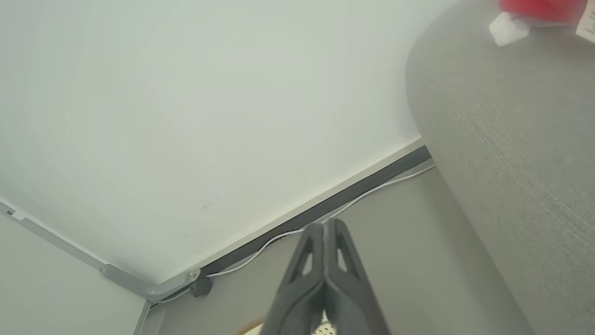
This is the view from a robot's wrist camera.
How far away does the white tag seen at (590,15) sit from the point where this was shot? 220 mm
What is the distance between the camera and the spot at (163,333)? 1015 mm
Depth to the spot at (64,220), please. 931 mm
